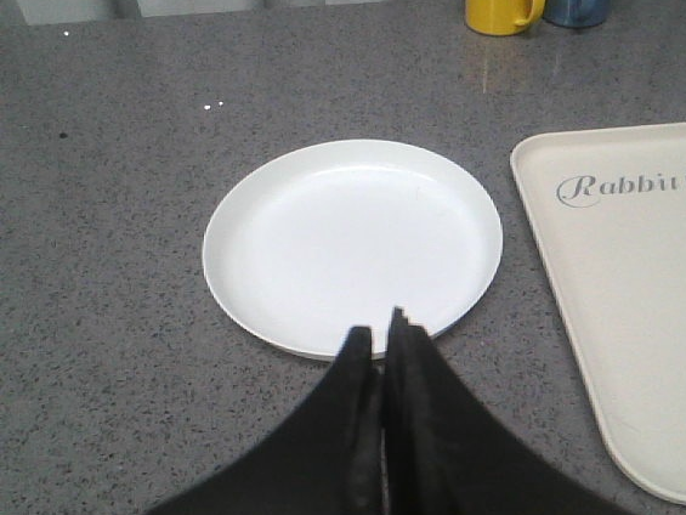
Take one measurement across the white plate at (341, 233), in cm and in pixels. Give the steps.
Real span ≈ 17.9 cm
Edge pixels: (204, 263), (501, 233)
Span in pixels = sqrt((501 - 204)^2 + (263 - 233)^2) = 299 px
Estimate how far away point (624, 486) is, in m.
0.27
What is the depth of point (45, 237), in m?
0.40
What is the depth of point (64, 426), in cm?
30.3
